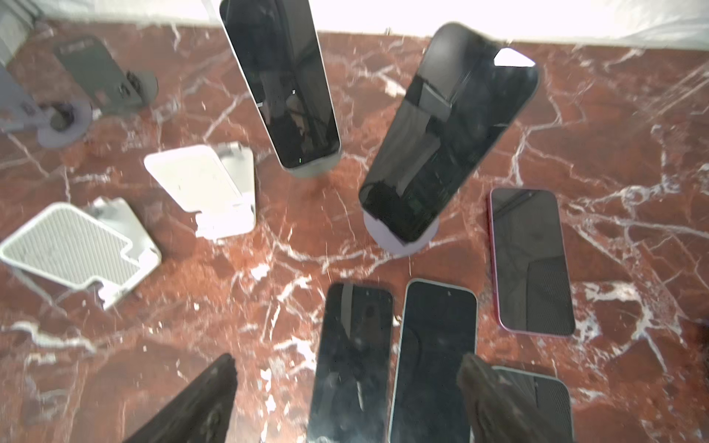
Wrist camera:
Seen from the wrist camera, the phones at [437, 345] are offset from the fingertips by 88 mm right.
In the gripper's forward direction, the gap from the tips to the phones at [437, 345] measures 108 mm.
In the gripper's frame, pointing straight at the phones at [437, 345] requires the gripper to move down.
